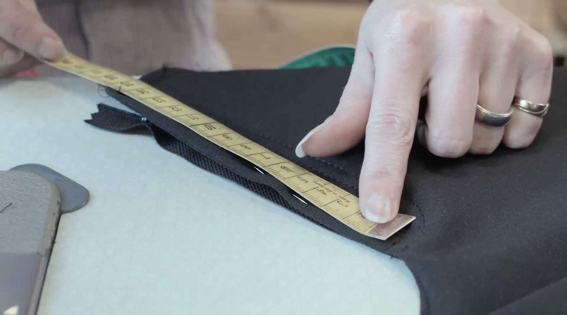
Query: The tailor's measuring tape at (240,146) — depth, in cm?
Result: 34.0cm
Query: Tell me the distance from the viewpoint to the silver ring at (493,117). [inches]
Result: 14.1in
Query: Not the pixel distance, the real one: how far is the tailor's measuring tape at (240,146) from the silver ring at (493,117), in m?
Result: 0.129m
